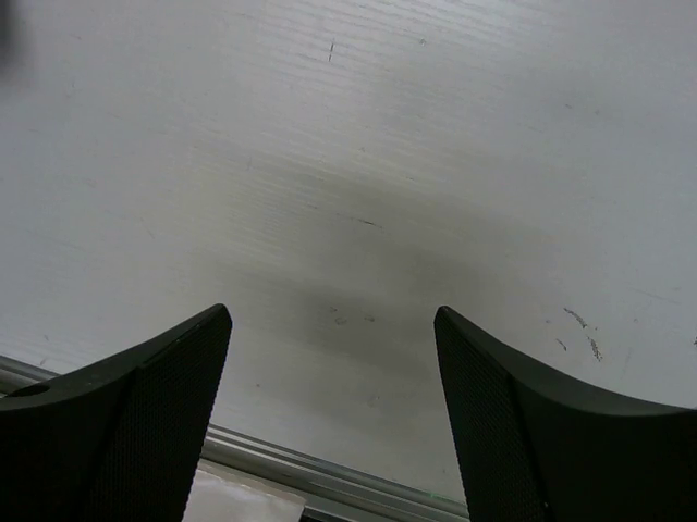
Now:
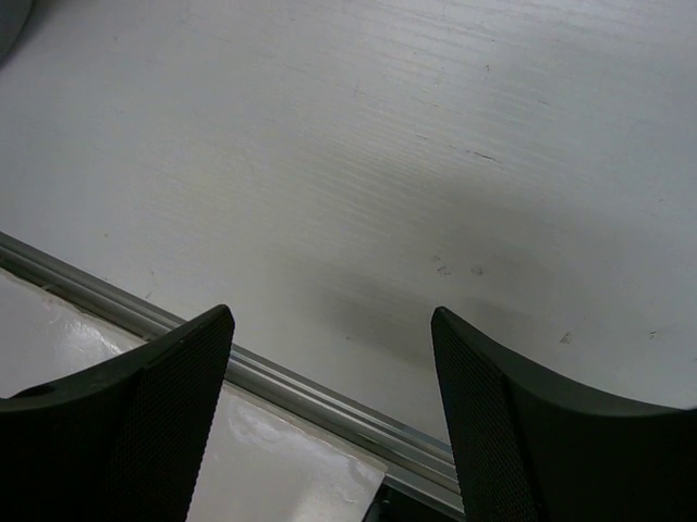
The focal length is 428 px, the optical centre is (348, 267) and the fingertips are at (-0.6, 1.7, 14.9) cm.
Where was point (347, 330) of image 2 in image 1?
[257, 377]
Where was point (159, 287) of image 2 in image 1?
[55, 352]
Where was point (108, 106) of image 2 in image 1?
out of view
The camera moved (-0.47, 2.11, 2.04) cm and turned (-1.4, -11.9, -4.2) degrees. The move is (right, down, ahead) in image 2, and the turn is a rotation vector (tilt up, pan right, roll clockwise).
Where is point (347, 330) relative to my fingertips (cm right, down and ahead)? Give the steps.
Match in image 1: (257, 377)
Lens distortion: small
Corrected for the turn = (257, 377) rotated by (1.4, 11.9, 4.2) degrees = (340, 360)
Shift in y = 360 − 330 = 30 px
Pixels from centre = 360 − 267 = 93 px
Depth = (focal length × move down − pixels from centre × move ahead) ÷ shift = (428 × 2.11 − 93 × 2.04) ÷ 30 = (903.08 − 189.72) ÷ 30 = 713.36 ÷ 30 = 23.8 cm
Right of the camera = (x − centre x) × depth ÷ focal length = (347 − 348) × 23.8 ÷ 428 = -0.1 cm
Down from the camera = (y − centre y) × depth ÷ focal length = (330 − 267) × 23.8 ÷ 428 = 3.5 cm
Offset = (right, down, depth) − fingertips = (-0.1, 3.5, 23.8) − (-0.6, 1.7, 14.9) = (0.5, 1.8, 8.9) cm
Would the fingertips close on that exact spot? no
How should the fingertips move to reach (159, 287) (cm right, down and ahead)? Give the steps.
Match in image 1: (55, 352)
Lens distortion: small
Corrected for the turn = (55, 352) rotated by (1.4, 11.9, 4.2) degrees = (167, 316)
Shift in y = 316 − 287 = 29 px
Pixels from centre = 316 − 267 = 49 px
Depth = (focal length × move down − pixels from centre × move ahead) ÷ shift = (428 × 2.11 − 49 × 2.04) ÷ 29 = (903.08 − 99.96) ÷ 29 = 803.12 ÷ 29 = 27.7 cm
Right of the camera = (x − centre x) × depth ÷ focal length = (159 − 348) × 27.7 ÷ 428 = -12.2 cm
Down from the camera = (y − centre y) × depth ÷ focal length = (287 − 267) × 27.7 ÷ 428 = 1.3 cm
Offset = (right, down, depth) − fingertips = (-12.2, 1.3, 27.7) − (-0.6, 1.7, 14.9) = (-11.6, -0.4, 12.8) cm
Would the fingertips close on that exact spot? no
